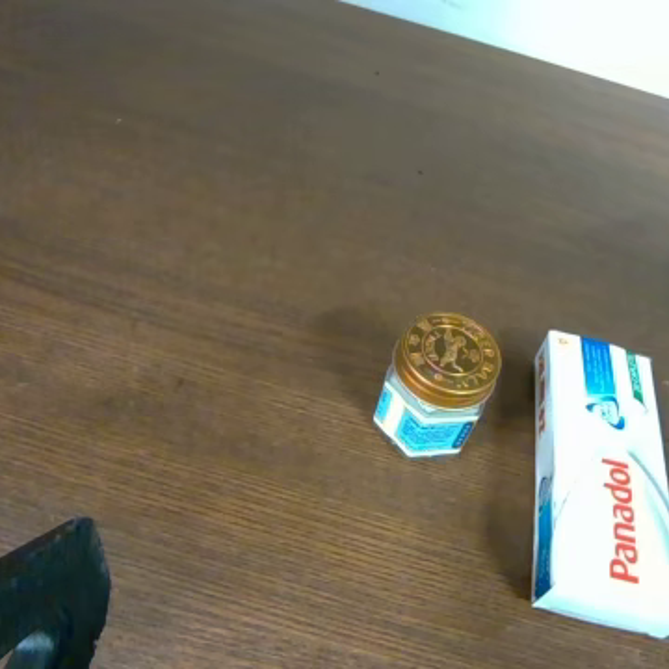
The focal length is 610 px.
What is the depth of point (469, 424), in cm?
23.7
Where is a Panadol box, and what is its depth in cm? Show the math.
Pixel: (606, 532)
Endpoints: (537, 483), (666, 485)
Size in the image = √((666 − 537)² + (485 − 483)²) = 129 px
Real size ≈ 5.0 cm
Distance from the camera = focal length × real size / size in the image = 610 × 5.0 / 129 = 23.6 cm
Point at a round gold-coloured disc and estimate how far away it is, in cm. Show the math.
Pixel: (448, 352)
Endpoints: (407, 333), (492, 390)
Size in the image = √((492 − 407)² + (390 − 333)²) = 102 px
Real size ≈ 3.8 cm
Distance from the camera = focal length × real size / size in the image = 610 × 3.8 / 102 = 22.7 cm
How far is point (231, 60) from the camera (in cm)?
43.9
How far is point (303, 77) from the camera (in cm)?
44.5
